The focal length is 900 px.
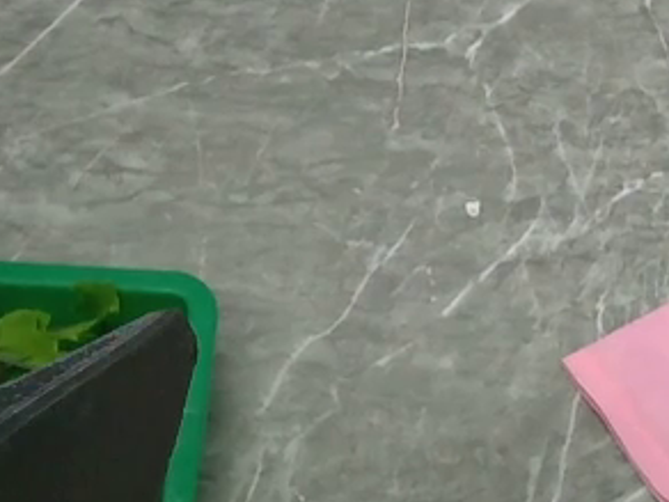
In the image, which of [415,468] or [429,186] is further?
[429,186]

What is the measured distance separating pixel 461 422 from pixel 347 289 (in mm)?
89

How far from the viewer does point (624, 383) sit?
44.2 centimetres

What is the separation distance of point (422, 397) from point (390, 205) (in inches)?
4.34

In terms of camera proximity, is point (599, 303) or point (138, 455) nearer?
point (138, 455)

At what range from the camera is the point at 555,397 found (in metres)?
0.439

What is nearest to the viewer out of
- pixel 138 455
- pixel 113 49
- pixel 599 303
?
pixel 138 455

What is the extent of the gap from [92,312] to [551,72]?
0.314m

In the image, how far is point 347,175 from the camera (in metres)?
0.496

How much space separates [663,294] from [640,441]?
0.088 m

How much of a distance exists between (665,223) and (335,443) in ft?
0.748

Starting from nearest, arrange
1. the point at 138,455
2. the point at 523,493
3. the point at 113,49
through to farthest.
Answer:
the point at 138,455, the point at 523,493, the point at 113,49

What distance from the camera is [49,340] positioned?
37.3 cm

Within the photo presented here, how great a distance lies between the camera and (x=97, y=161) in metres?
0.490

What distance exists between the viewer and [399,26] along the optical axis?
55.4 centimetres

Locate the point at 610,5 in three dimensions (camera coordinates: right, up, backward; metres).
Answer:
(0.185, 0.165, -0.579)

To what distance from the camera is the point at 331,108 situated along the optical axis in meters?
0.518

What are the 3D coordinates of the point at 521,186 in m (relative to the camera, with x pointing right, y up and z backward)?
(0.106, 0.036, -0.501)

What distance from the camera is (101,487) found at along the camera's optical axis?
122 mm

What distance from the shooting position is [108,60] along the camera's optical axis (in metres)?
0.523

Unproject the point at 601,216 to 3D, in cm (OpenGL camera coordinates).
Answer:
(15.2, 1.9, -49.5)

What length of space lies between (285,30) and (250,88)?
49 millimetres

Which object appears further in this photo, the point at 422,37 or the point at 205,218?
the point at 422,37
